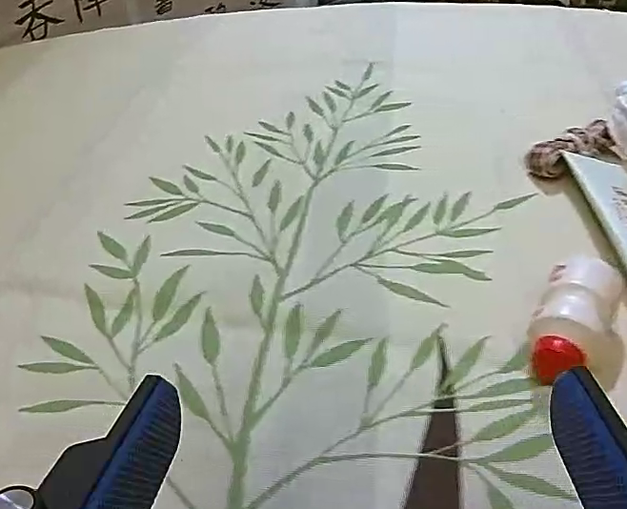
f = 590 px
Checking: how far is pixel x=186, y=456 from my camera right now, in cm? 16.5
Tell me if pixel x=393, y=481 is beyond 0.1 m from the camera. yes
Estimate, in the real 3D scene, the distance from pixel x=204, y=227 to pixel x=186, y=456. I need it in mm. 105
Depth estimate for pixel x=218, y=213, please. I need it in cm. 24.7
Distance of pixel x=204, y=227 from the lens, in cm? 24.2
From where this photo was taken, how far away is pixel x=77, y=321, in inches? 8.2
